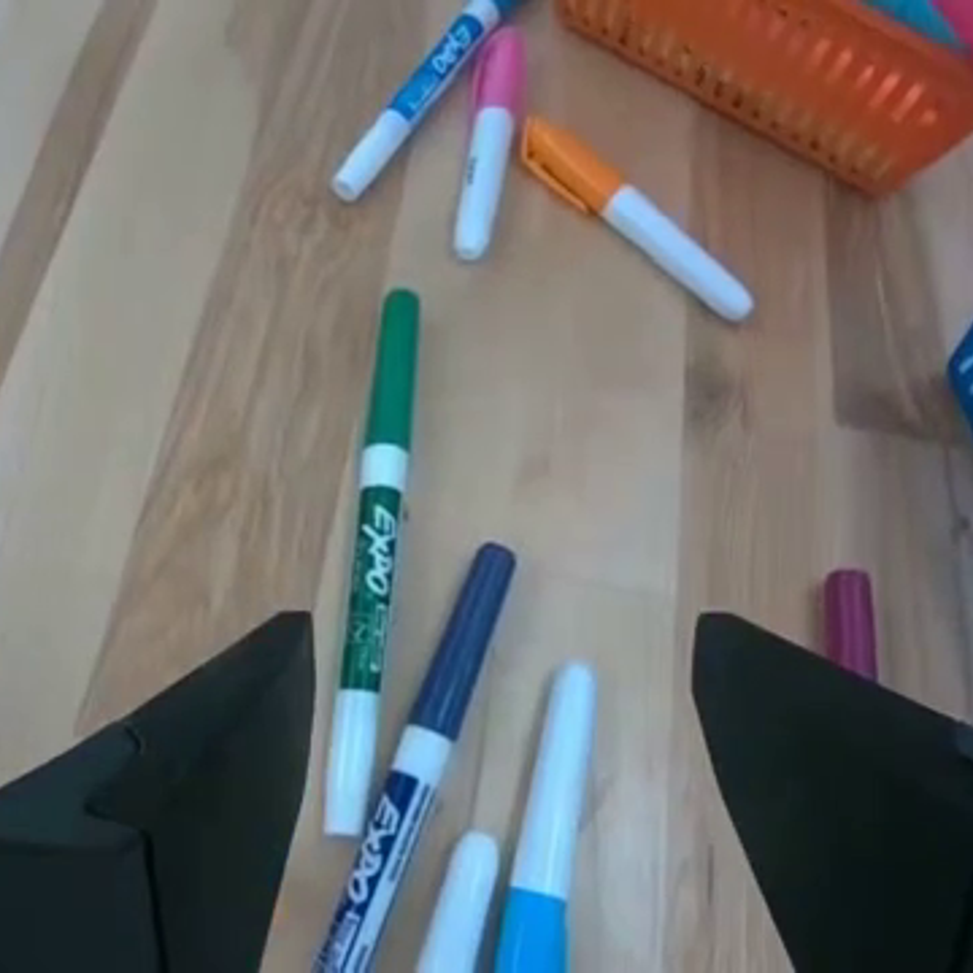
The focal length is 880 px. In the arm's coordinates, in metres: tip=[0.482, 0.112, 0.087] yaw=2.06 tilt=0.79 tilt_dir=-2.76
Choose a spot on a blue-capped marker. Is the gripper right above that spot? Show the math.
Blue-capped marker: pixel (458, 55)
Where the gripper would land: (427, 746)
Error right in the image ≈ 0.008 m
Error up in the image ≈ 0.208 m
Image right, in the arm's axes = (cos(yaw), sin(yaw)) = (cos(2.06), sin(2.06)) = (-0.470, 0.883)
Image up, in the arm's axes = (-sin(yaw), cos(yaw)) = (-0.883, -0.470)
Move = error right * image right + error up * image up = 0.008 * (-0.470, 0.883) + 0.208 * (-0.883, -0.470) = (-0.187, -0.091) m
Goal = tip + move = (0.482, 0.112) + (-0.187, -0.091) = (0.295, 0.021) m
Distance to move = sqrt((-0.187)^2 + (-0.091)^2) = 0.208 m
Lined up (within 0.02 m)? 0.208 >= 0.02, so no
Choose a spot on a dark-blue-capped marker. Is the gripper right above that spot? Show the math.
Dark-blue-capped marker: pixel (447, 693)
Where the gripper would land: (427, 746)
Error right in the image ≈ 0.004 m
Error up in the image ≈ 0.012 m
Image right, in the arm's axes = (cos(yaw), sin(yaw)) = (cos(2.06), sin(2.06)) = (-0.470, 0.883)
Image up, in the arm's axes = (-sin(yaw), cos(yaw)) = (-0.883, -0.470)
Move = error right * image right + error up * image up = 0.004 * (-0.470, 0.883) + 0.012 * (-0.883, -0.470) = (-0.012, -0.002) m
Goal = tip + move = (0.482, 0.112) + (-0.012, -0.002) = (0.470, 0.110) m
Distance to move = sqrt((-0.012)^2 + (-0.002)^2) = 0.012 m
Lined up (within 0.02 m)? 0.012 < 0.02, so yes
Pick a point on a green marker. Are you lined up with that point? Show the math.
Green marker: pixel (398, 341)
Where the gripper would land: (427, 746)
Error right in the image ≈ -0.009 m
Error up in the image ≈ 0.101 m
Image right, in the arm's axes = (cos(yaw), sin(yaw)) = (cos(2.06), sin(2.06)) = (-0.470, 0.883)
Image up, in the arm's axes = (-sin(yaw), cos(yaw)) = (-0.883, -0.470)
Move = error right * image right + error up * image up = -0.009 * (-0.470, 0.883) + 0.101 * (-0.883, -0.470) = (-0.085, -0.055) m
Goal = tip + move = (0.482, 0.112) + (-0.085, -0.055) = (0.397, 0.057) m
Distance to move = sqrt((-0.085)^2 + (-0.055)^2) = 0.101 m
Lined up (within 0.02 m)? 0.101 >= 0.02, so no
